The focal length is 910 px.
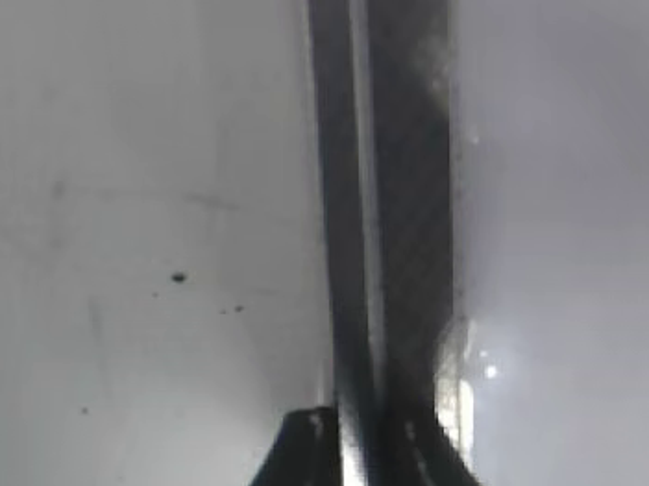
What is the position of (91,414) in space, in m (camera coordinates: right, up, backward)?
(-0.030, -0.022, -0.119)

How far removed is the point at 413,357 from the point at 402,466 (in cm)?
2.1

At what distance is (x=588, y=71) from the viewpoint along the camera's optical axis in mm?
109

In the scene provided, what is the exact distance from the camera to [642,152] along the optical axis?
11.3cm

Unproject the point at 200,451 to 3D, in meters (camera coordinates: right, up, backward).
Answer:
(-0.017, -0.028, -0.122)

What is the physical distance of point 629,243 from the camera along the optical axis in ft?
0.383

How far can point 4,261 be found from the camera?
11.1 cm

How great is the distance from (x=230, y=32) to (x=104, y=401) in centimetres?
5.0

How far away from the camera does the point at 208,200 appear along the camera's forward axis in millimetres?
111

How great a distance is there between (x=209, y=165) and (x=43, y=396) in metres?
0.038

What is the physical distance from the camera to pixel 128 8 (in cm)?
10.2

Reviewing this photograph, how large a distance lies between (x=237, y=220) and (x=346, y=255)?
1.4 centimetres

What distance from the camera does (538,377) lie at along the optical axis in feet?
0.402

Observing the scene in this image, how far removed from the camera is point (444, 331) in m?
0.119

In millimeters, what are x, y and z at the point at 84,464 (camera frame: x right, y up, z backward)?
(-32, -29, -121)

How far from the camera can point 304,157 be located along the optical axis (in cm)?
11.0

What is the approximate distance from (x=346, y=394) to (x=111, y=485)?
3.4 centimetres

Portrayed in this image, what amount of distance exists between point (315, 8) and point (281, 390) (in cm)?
4.9
